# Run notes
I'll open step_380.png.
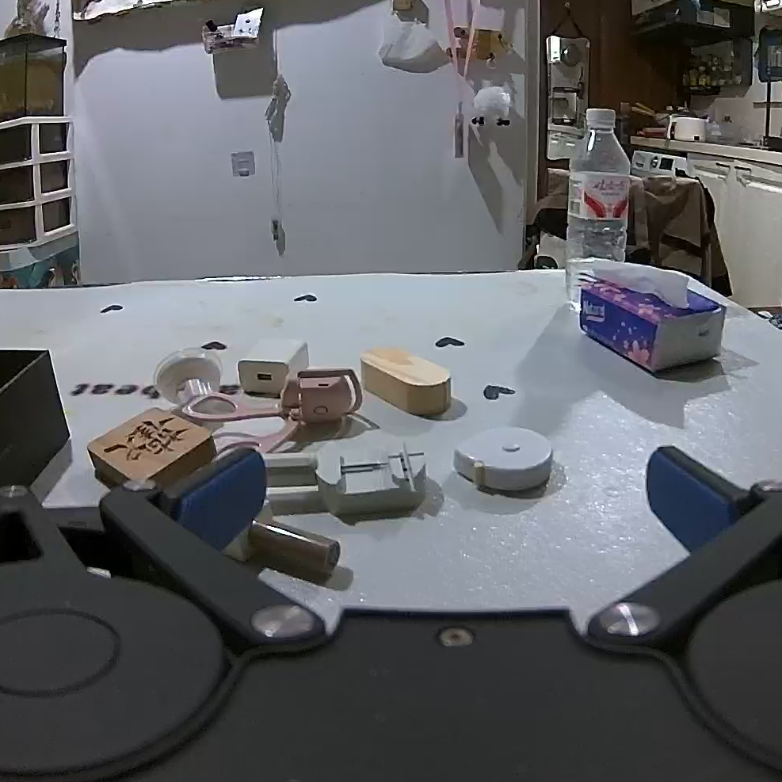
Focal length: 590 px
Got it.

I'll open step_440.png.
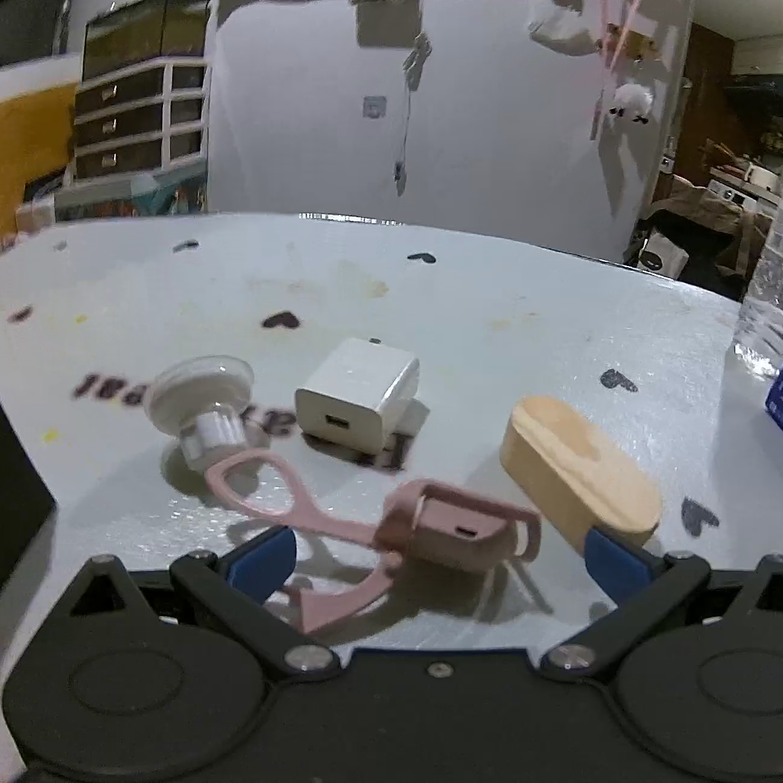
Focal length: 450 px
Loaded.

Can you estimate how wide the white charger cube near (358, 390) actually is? Around 0.049 metres.
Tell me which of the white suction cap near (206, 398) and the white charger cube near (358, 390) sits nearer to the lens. The white suction cap.
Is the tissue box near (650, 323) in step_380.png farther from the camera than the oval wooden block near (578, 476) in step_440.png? Yes.
